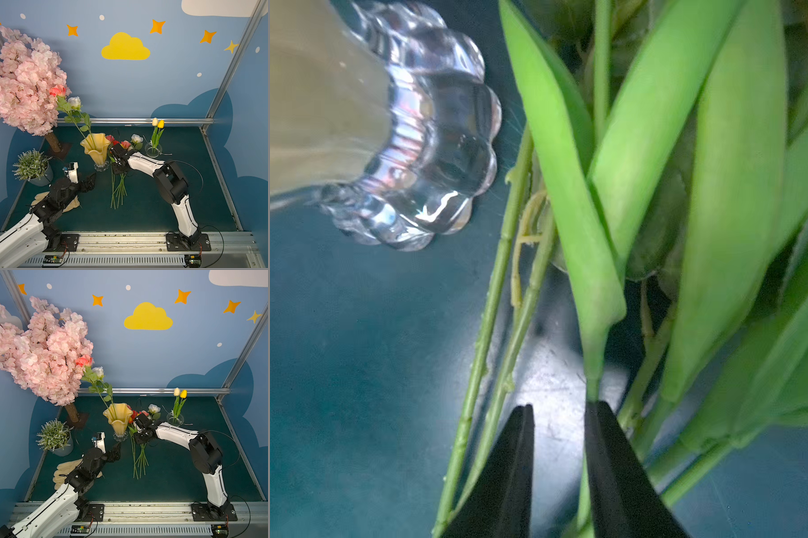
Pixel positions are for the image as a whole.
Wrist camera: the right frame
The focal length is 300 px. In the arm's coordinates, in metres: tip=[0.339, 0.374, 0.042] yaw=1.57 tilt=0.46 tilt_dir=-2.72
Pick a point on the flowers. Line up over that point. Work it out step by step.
Flowers: pixel (730, 209)
Going straight down, the gripper lands at: (569, 385)
Gap right in the picture: about 0.043 m
Gap up in the picture: about 0.061 m
Picture right, in the arm's axes = (cos(yaw), sin(yaw)) = (cos(1.57), sin(1.57)) = (0.001, 1.000)
Picture up, in the arm's axes = (-sin(yaw), cos(yaw)) = (-1.000, 0.001)
Move = gap right * picture right + gap up * picture up = 0.043 * (0.001, 1.000) + 0.061 * (-1.000, 0.001) = (-0.061, 0.043) m
Goal = tip + move = (0.339, 0.374) + (-0.061, 0.043) = (0.278, 0.417) m
Length of the move = sqrt((-0.061)^2 + 0.043^2) = 0.075 m
Lined up already (within 0.02 m)? 0.075 >= 0.02, so no
